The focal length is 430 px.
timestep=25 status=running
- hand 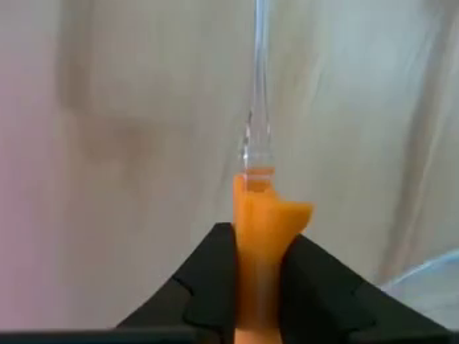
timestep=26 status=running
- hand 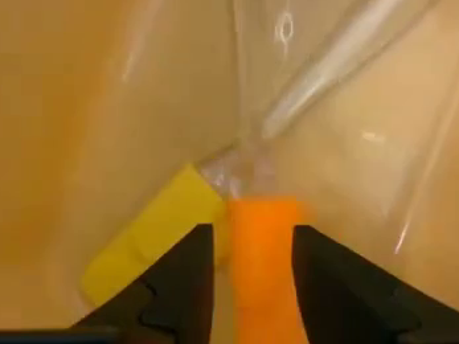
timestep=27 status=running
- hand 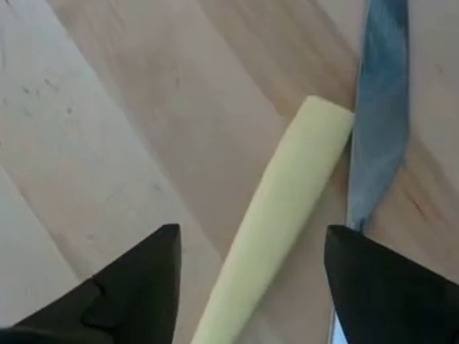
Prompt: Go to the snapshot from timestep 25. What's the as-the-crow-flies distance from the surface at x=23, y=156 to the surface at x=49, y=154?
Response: Close to 1.0 centimetres.

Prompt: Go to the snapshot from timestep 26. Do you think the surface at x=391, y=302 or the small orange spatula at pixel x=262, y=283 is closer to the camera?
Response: Going with the surface at x=391, y=302.

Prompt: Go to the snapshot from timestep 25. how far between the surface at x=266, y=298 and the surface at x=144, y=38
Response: Close to 8.8 centimetres.

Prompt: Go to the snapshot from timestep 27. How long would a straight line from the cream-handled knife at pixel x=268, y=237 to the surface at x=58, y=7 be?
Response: Roughly 11.0 centimetres.

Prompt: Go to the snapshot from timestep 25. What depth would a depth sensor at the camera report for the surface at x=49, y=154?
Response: Somewhere near 14.7 centimetres.

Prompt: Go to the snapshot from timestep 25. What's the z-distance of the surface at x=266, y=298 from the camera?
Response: It's 9.4 centimetres away.

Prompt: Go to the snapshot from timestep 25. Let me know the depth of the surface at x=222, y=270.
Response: Approximately 7.8 centimetres.

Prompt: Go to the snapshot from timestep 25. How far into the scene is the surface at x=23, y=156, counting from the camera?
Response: Close to 14.8 centimetres.

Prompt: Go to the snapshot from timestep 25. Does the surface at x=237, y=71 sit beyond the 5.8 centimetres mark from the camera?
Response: Yes.

